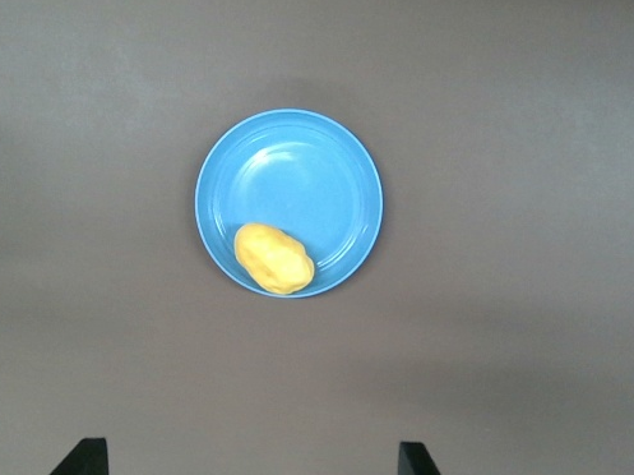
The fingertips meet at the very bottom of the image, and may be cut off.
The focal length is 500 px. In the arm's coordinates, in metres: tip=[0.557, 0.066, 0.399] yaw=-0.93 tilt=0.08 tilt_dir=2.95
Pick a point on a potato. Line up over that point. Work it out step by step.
Potato: pixel (272, 258)
Where the gripper would land: (297, 272)
Error right in the picture ≈ -0.025 m
Error up in the picture ≈ 0.015 m
Picture right, in the arm's axes = (cos(yaw), sin(yaw)) = (cos(-0.93), sin(-0.93)) = (0.598, -0.802)
Picture up, in the arm's axes = (-sin(yaw), cos(yaw)) = (0.802, 0.598)
Move = error right · picture right + error up · picture up = -0.025 · (0.598, -0.802) + 0.015 · (0.802, 0.598) = (-0.003, 0.029) m
Goal = tip + move = (0.557, 0.066) + (-0.003, 0.029) = (0.554, 0.095) m
Distance to move = √((-0.003)² + 0.029²) = 0.029 m
Lined up to begin with (within 0.02 m)? 0.029 ≥ 0.02, so no
